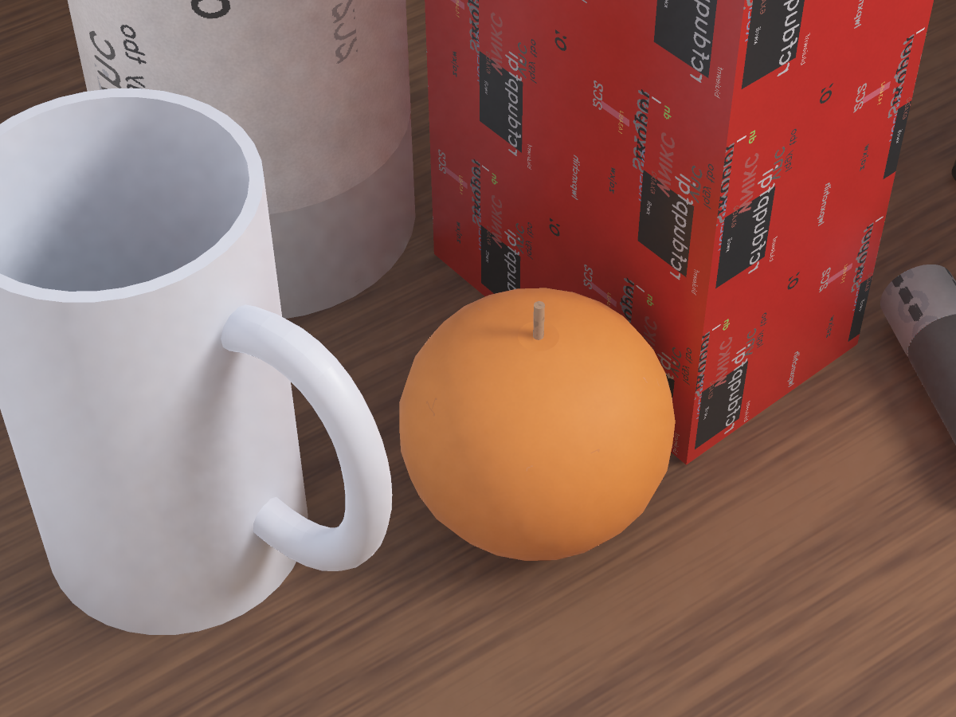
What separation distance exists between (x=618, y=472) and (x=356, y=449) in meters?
0.070

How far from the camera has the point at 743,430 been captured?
46.2 centimetres

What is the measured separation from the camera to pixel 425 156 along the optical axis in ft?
1.765

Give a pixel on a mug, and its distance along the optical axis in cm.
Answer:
[164, 366], 35.4 cm

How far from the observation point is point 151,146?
0.388m

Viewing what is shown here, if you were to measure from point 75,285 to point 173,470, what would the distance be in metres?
0.062

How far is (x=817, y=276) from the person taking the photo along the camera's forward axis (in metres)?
0.441

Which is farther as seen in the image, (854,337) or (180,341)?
(854,337)

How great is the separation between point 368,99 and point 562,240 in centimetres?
6.3

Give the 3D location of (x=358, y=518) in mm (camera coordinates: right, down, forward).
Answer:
(-25, 34, 372)

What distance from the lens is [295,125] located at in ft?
1.453

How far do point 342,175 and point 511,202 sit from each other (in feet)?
0.151

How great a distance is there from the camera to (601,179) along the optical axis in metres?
0.418

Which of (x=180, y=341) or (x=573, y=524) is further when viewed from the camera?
(x=573, y=524)

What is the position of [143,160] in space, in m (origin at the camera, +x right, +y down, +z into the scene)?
(-0.075, -0.044, 0.392)

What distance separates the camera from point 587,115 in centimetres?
41.0

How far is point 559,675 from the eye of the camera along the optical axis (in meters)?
0.411

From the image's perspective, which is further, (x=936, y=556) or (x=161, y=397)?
(x=936, y=556)
